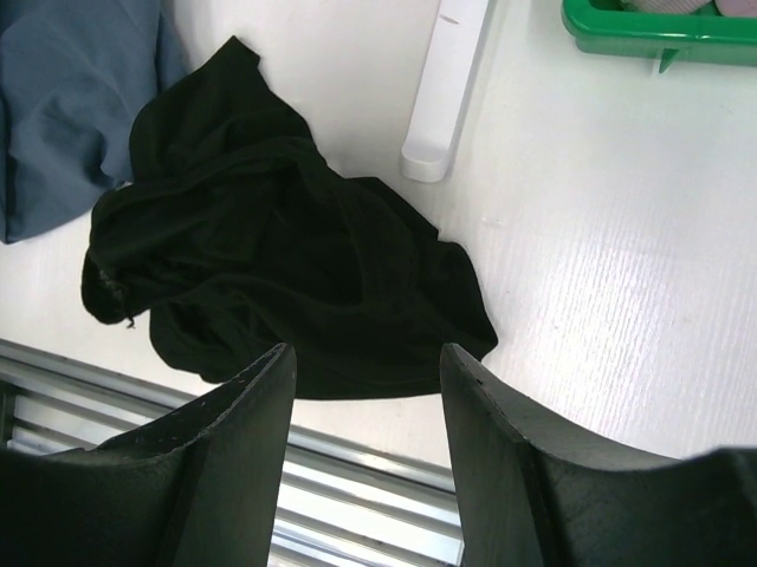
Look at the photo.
To center on the green bin at [703, 36], the arm must translate right.
The Euclidean distance from the gripper fingertips to the black fabric at [248, 248] is 15.4cm.
Along the tool axis, the green bin at [703, 36] sits beyond the tool tip by 15.0cm.
